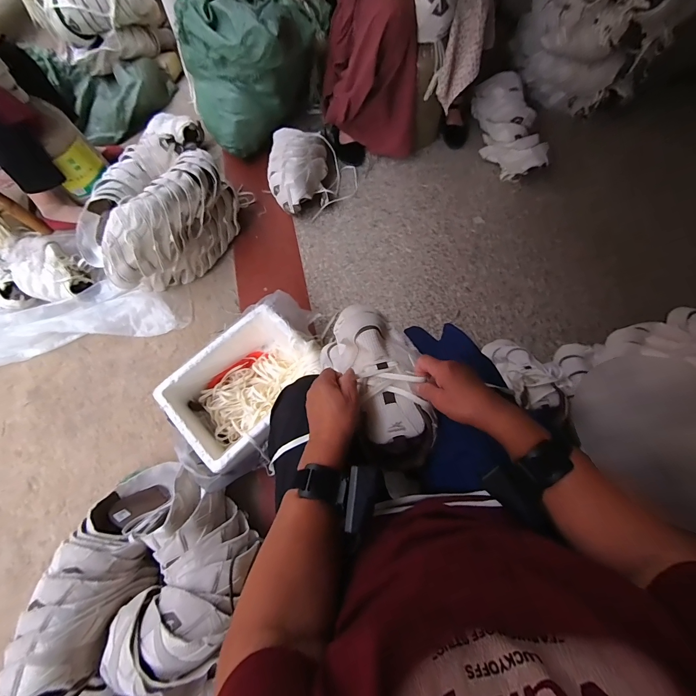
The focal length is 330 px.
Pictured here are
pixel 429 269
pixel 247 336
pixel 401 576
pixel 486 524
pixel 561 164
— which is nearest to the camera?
pixel 401 576

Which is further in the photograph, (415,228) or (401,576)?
(415,228)

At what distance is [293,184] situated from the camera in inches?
41.57

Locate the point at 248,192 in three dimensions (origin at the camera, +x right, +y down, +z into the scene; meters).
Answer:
(-0.342, -0.532, 1.141)

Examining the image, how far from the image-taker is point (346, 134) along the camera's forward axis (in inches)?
48.19

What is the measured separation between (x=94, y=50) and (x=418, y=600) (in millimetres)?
2054

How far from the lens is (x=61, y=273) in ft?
3.365

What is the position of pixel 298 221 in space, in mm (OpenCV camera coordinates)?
(-168, -431, 1135)

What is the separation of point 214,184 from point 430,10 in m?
0.764

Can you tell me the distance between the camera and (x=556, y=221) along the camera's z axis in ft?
3.727

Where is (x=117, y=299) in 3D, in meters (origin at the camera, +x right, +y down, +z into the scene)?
(-0.704, -0.150, 1.019)

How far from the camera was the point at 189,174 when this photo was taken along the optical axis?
3.020ft

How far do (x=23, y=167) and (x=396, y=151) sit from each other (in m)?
1.211

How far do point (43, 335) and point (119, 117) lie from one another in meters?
0.993

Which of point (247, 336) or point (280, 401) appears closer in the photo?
point (280, 401)

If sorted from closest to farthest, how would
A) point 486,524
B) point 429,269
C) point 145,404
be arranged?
point 486,524
point 145,404
point 429,269

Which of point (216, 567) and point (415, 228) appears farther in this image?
point (415, 228)

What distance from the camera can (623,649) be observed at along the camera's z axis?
20.5 centimetres

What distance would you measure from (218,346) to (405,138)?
3.169 ft

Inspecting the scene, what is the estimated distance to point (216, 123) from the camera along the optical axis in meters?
1.120

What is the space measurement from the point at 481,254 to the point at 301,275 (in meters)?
0.590

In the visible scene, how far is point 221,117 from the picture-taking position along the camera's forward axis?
1.105 metres

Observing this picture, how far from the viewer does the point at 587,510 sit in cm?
32.5
